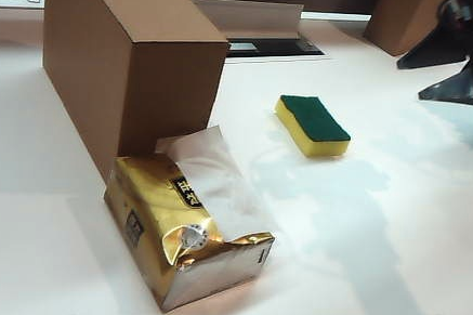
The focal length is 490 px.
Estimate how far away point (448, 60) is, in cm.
53.5
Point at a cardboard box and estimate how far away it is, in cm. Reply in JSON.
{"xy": [133, 54], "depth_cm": 40.0}
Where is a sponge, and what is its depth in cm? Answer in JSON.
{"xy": [313, 128], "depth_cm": 67.3}
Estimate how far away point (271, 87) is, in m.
0.78
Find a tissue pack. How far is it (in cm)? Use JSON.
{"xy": [185, 262], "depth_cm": 39.0}
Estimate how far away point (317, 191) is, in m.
0.61
